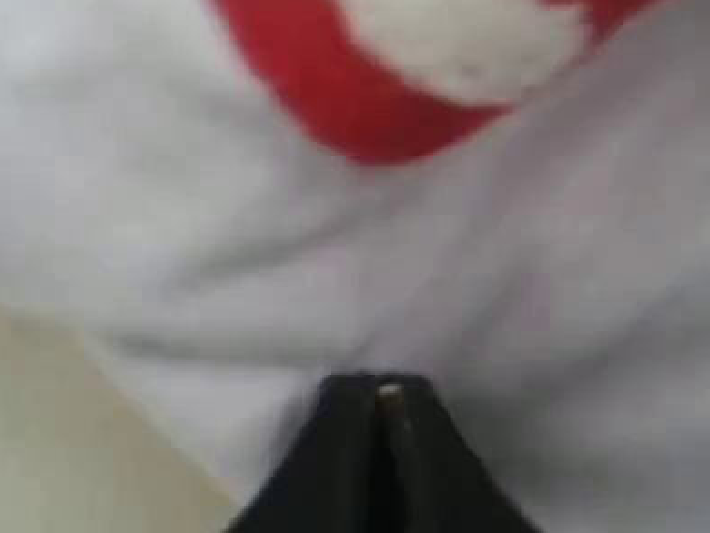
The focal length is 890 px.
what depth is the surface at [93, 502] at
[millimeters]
163

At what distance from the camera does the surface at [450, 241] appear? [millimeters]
122

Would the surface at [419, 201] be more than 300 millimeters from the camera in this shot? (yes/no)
no

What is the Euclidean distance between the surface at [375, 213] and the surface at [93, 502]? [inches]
3.1

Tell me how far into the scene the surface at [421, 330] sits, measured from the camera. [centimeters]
12.5

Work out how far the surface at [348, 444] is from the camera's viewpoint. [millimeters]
97

